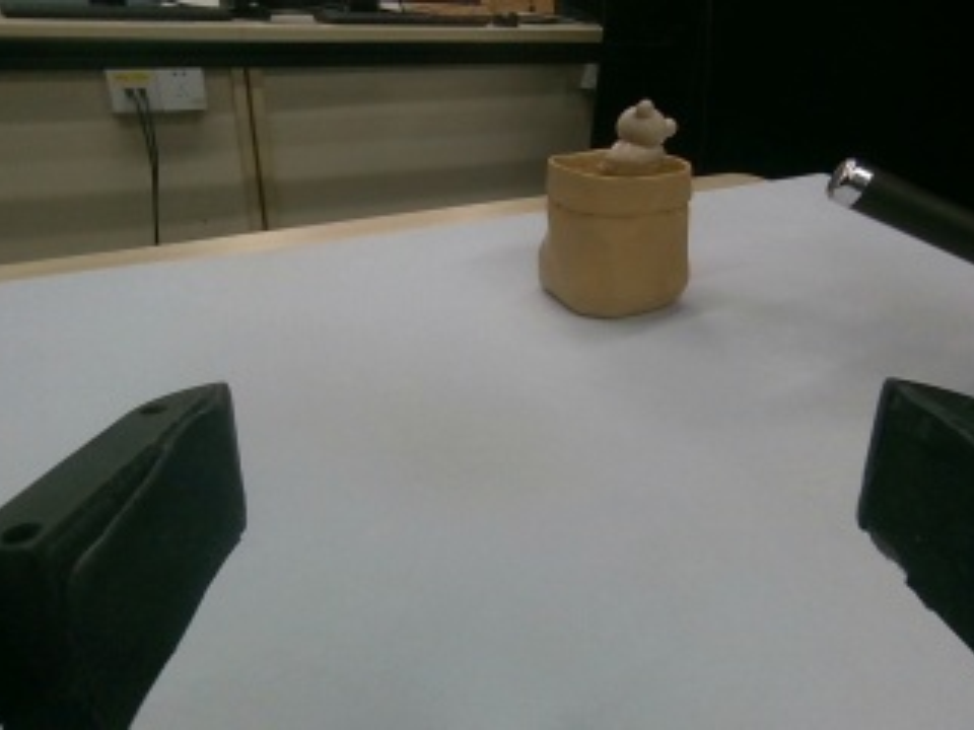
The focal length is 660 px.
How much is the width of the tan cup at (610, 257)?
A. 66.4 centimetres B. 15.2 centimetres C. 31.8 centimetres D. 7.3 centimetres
D
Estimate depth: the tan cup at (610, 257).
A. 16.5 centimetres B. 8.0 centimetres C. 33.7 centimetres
C
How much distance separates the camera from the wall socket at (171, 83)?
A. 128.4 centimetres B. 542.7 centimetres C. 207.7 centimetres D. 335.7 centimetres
A
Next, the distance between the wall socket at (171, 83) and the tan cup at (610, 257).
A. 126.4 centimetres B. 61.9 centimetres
A
